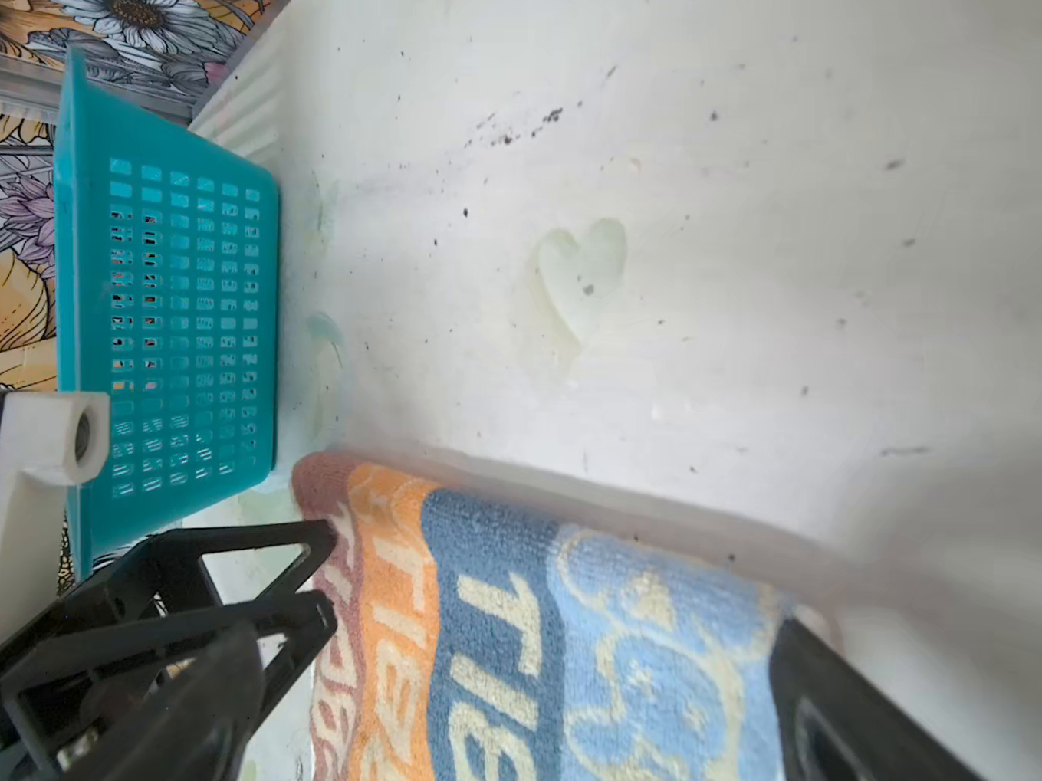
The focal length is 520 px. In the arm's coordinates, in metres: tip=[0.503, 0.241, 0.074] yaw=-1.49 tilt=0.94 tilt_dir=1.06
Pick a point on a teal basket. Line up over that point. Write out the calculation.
Teal basket: pixel (167, 210)
Going straight down, the gripper lands at: (655, 578)
Offset right in the picture ≈ -0.258 m
Offset up in the picture ≈ 0.125 m
Picture right, in the arm's axes = (cos(yaw), sin(yaw)) = (cos(-1.49), sin(-1.49)) = (0.081, -0.997)
Picture up, in the arm's axes = (-sin(yaw), cos(yaw)) = (0.997, 0.081)
Move = offset right · picture right + offset up · picture up = -0.258 · (0.081, -0.997) + 0.125 · (0.997, 0.081) = (0.104, 0.267) m
New position = tip + move = (0.503, 0.241) + (0.104, 0.267) = (0.607, 0.508) m
Length of the move = √(0.104² + 0.267²) = 0.287 m
Lined up to begin with (within 0.02 m)? 0.287 ≥ 0.02, so no
